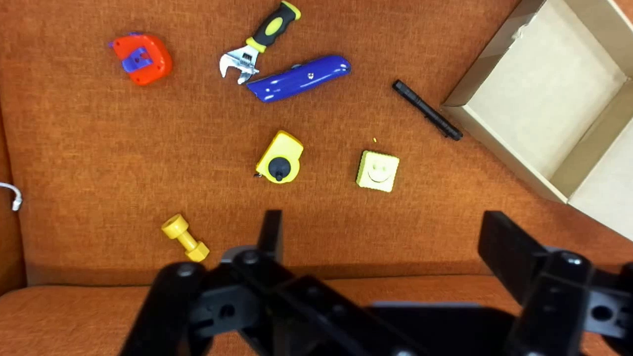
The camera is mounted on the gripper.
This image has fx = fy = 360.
width of the yellow square block?
Answer: roughly 5.4 centimetres
Estimate how far the worktop located at column 98, row 162 lies from the yellow square block located at column 378, row 171 in the physical scene.
Answer: roughly 36.7 centimetres
Camera distance of the yellow square block?
Answer: roughly 51.2 centimetres
depth of the black knob
Answer: roughly 47.2 centimetres
